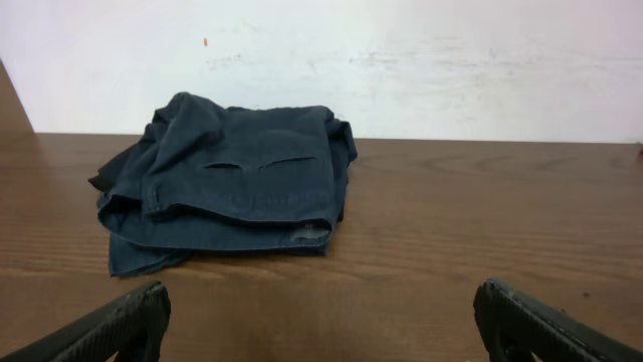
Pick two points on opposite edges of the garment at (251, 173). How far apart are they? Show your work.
Real span ~ 32.8 cm
Edges: (100, 189), (348, 163)
Span in pixels = sqrt((348 - 100)**2 + (189 - 163)**2) = 249 px
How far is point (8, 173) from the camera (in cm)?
48.0
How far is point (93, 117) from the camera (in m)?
0.60
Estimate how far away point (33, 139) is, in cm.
58.3
